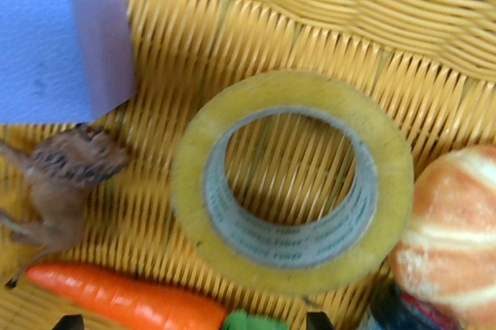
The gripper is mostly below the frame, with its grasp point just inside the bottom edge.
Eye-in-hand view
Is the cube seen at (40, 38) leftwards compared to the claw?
Yes.
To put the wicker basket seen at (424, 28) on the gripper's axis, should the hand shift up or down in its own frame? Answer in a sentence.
To aim directly at the wicker basket seen at (424, 28), the end effector must shift, in its own frame, up.
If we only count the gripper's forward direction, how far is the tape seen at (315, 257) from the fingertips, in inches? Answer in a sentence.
The forward distance from the fingertips along the gripper's axis to the tape seen at (315, 257) is 1.3 in.
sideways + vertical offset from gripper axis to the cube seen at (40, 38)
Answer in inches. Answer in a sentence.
Aligning the claw with the cube seen at (40, 38) in the gripper's own frame takes 2.6 in left and 4.7 in up.
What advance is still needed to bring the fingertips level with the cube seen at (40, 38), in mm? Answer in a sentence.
The approach-axis offset between the TCP and the cube seen at (40, 38) is 9 mm.
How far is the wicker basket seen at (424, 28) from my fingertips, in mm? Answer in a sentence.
The wicker basket seen at (424, 28) is located 167 mm from the end effector's fingertips.
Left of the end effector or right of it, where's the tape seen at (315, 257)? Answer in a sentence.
To bring the tool in line with the tape seen at (315, 257), nudge it right.
